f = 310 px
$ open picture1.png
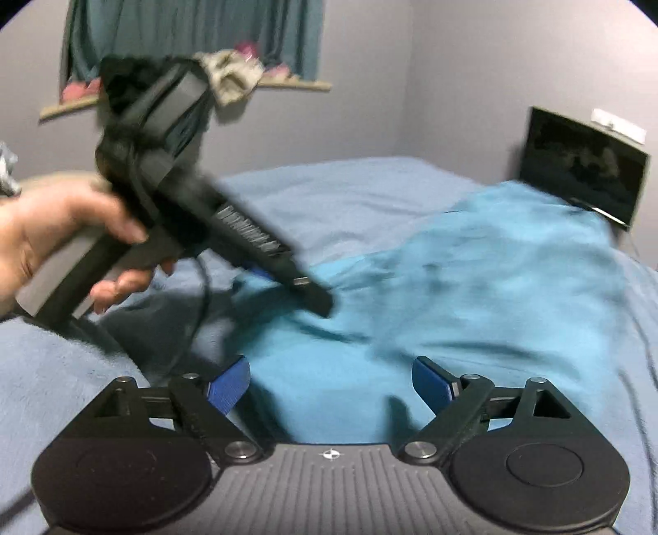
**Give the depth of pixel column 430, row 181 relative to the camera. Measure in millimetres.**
1068 mm.

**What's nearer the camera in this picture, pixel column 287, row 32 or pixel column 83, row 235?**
Pixel column 83, row 235.

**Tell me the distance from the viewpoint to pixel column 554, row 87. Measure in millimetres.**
1173 mm.

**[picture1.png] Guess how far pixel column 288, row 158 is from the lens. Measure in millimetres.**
1686 mm.

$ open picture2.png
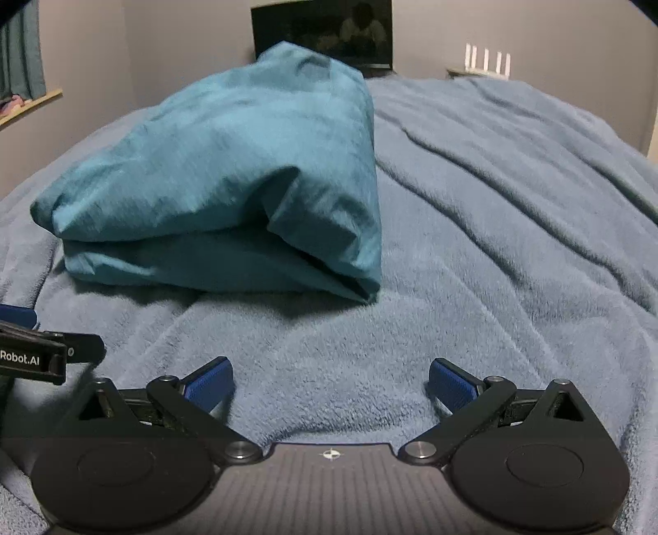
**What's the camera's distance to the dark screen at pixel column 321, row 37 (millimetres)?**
1195 mm.

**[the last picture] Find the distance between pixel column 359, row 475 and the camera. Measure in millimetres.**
50 mm.

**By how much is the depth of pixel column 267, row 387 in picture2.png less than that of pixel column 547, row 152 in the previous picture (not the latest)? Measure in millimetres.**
1122 mm.

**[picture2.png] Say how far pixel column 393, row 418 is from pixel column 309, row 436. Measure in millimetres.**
44 mm.

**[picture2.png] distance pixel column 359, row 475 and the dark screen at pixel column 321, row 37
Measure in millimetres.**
1762 mm.

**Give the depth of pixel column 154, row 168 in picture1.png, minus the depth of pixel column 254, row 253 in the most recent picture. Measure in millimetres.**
-51 mm.

